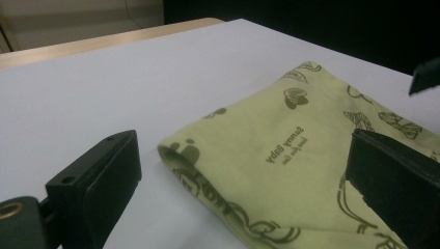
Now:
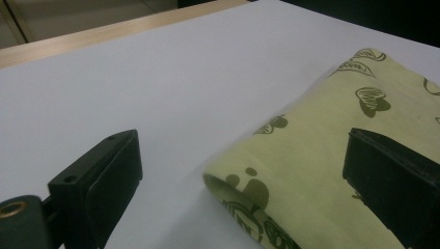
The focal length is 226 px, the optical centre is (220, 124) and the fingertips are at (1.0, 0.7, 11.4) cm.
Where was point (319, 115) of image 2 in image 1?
[251, 106]
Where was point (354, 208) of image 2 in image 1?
[265, 167]
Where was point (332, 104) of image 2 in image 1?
[264, 99]
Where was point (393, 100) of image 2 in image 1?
[314, 98]
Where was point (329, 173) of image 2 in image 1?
[250, 144]
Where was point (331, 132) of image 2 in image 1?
[259, 117]
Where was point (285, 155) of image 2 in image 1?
[219, 131]
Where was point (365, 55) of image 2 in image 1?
[305, 66]
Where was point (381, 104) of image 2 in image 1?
[301, 100]
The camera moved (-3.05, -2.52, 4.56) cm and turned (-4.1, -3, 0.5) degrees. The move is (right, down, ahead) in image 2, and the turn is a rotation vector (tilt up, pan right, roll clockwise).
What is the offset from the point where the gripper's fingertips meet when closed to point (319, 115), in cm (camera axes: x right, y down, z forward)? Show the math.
Match in image 1: (251, 106)
Lens distortion: small
With the camera's turn undone = (251, 106) rotated by (4.1, 3, -0.5) degrees = (263, 89)
Shift in x = 263 - 319 = -56 px
Pixels from centre = 263 - 220 = 43 px
Depth = (focal length * move right - pixels from centre * move ahead) / shift = (226 * (-3.05) - 43 * 4.56) / (-56) = (-689.3 - 196.08) / (-56) = -885.38 / (-56) = 15.8 cm
Right of the camera = (x - centre x) * depth / focal length = (319 - 220) * 15.8 / 226 = 6.9 cm
Down from the camera = (y - centre y) * depth / focal length = (115 - 124) * 15.8 / 226 = -0.6 cm
Offset = (right, down, depth) - fingertips = (6.9, -0.6, 15.8) - (1.0, 0.7, 11.4) = (5.9, -1.3, 4.4) cm
Is that point where the fingertips would close? no
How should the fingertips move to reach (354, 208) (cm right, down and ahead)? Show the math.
Match in image 1: (265, 167)
Lens distortion: small
With the camera's turn undone = (265, 167) rotated by (4.1, 3, -0.5) degrees = (277, 150)
Shift in x = 277 - 354 = -77 px
Pixels from centre = 277 - 220 = 57 px
Depth = (focal length * move right - pixels from centre * move ahead) / shift = (226 * (-3.05) - 57 * 4.56) / (-77) = (-689.3 - 259.92) / (-77) = -949.22 / (-77) = 12.3 cm
Right of the camera = (x - centre x) * depth / focal length = (354 - 220) * 12.3 / 226 = 7.3 cm
Down from the camera = (y - centre y) * depth / focal length = (208 - 124) * 12.3 / 226 = 4.6 cm
Offset = (right, down, depth) - fingertips = (7.3, 4.6, 12.3) - (1.0, 0.7, 11.4) = (6.3, 3.9, 0.9) cm
Is that point where the fingertips would close? no
